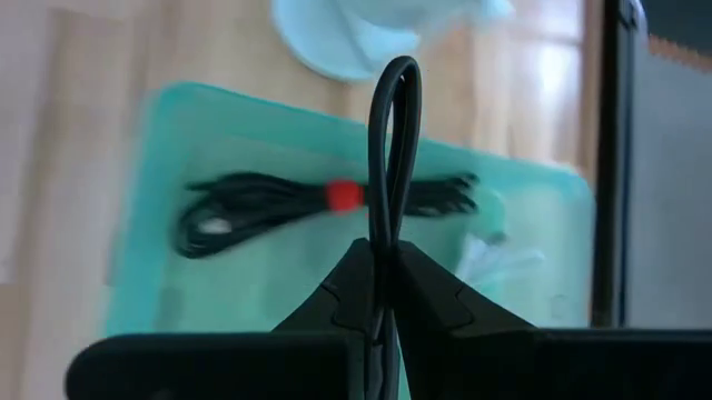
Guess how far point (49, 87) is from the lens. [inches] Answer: 7.8
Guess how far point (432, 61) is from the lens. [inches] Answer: 10.6
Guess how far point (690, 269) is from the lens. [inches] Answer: 13.4
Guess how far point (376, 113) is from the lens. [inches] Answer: 4.0
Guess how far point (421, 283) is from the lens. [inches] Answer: 3.0
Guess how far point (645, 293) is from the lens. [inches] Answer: 12.4
